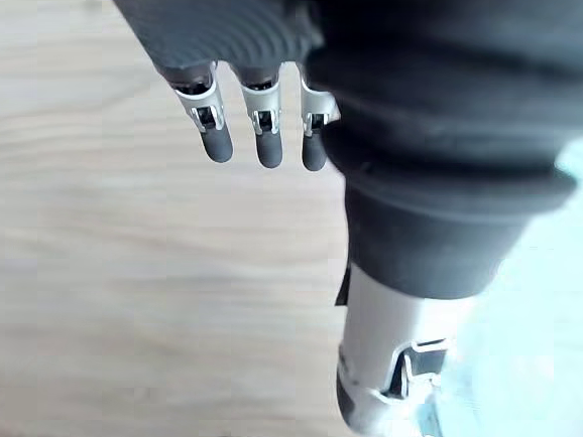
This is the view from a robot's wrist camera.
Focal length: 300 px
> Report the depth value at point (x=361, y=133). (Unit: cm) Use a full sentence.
The camera sees point (x=361, y=133) at a depth of 4.6 cm.
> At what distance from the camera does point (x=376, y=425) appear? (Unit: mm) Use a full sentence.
Point (x=376, y=425) sits 97 mm from the camera.
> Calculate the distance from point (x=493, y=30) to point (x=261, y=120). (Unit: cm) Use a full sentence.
Measured in 3D, the distance from point (x=493, y=30) to point (x=261, y=120) is 12.4 cm.
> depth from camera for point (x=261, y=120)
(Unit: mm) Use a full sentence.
The z-distance from the camera to point (x=261, y=120) is 146 mm.
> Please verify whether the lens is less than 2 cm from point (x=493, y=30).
no
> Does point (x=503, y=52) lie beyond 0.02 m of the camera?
yes
